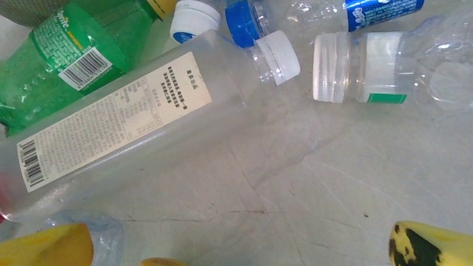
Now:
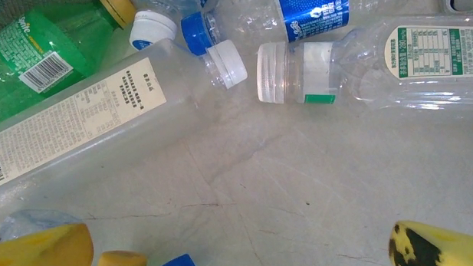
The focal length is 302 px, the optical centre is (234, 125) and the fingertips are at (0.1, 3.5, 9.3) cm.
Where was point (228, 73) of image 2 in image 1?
[279, 69]
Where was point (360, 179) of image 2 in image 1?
[429, 190]
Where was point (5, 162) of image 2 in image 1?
[45, 163]
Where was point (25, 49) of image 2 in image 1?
[64, 45]
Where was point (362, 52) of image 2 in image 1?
[445, 43]
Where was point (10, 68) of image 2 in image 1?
[49, 65]
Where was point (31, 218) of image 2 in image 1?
[70, 220]
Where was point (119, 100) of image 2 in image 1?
[161, 98]
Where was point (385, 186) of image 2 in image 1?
[461, 200]
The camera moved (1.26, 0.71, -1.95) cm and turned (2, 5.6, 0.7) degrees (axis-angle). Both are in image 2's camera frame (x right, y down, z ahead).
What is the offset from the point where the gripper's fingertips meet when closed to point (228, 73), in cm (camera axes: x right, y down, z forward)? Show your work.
In image 1: (279, 69)
Lens distortion: small
With the camera's turn undone = (279, 69) rotated by (-2, -5.6, -0.7) degrees = (248, 80)
Shift in x = 248 - 228 = 20 px
Pixels from centre = 248 - 234 = 14 px
Depth = (focal length * move right - pixels from centre * move ahead) / shift = (302 * 1.26 - 14 * (-1.95)) / 20 = (380.52 - (-27.3)) / 20 = 407.82 / 20 = 20.4 cm
Right of the camera = (x - centre x) * depth / focal length = (228 - 234) * 20.4 / 302 = -0.4 cm
Down from the camera = (y - centre y) * depth / focal length = (73 - 125) * 20.4 / 302 = -3.5 cm
From the fingertips = (right, down, depth) - fingertips = (-0.4, -3.5, 20.4) - (0.1, 3.5, 9.3) = (-0.5, -7.0, 11.1) cm
Would closing now pinch that exact spot? no
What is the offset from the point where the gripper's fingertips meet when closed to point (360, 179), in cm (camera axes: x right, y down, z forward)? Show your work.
In image 1: (429, 190)
Lens distortion: small
With the camera's turn undone = (429, 190) rotated by (-2, -5.6, -0.7) degrees = (392, 195)
Shift in x = 392 - 360 = 32 px
Pixels from centre = 392 - 234 = 158 px
Depth = (focal length * move right - pixels from centre * move ahead) / shift = (302 * 1.26 - 158 * (-1.95)) / 32 = (380.52 - (-308.1)) / 32 = 688.62 / 32 = 21.5 cm
Right of the camera = (x - centre x) * depth / focal length = (360 - 234) * 21.5 / 302 = 9.0 cm
Down from the camera = (y - centre y) * depth / focal length = (179 - 125) * 21.5 / 302 = 3.8 cm
From the fingertips = (right, down, depth) - fingertips = (9.0, 3.8, 21.5) - (0.1, 3.5, 9.3) = (8.9, 0.3, 12.2) cm
Would closing now pinch that exact spot? no
